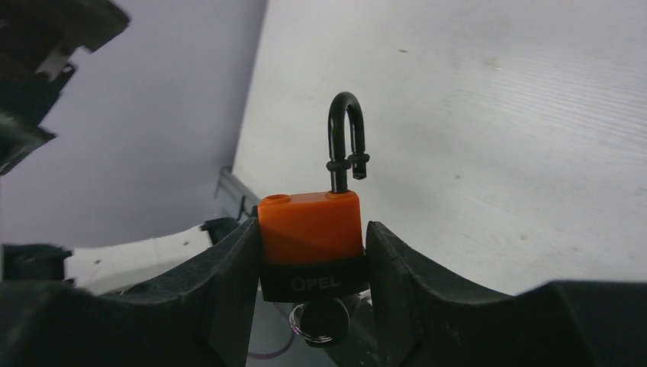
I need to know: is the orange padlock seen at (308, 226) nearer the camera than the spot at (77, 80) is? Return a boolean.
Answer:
True
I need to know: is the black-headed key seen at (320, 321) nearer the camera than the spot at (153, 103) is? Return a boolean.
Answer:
True
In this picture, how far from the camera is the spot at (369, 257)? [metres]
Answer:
0.129 metres.
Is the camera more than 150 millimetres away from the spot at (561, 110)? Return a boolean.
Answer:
True
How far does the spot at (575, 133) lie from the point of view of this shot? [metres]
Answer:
0.303 metres.
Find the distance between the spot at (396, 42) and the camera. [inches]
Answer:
17.8 inches.
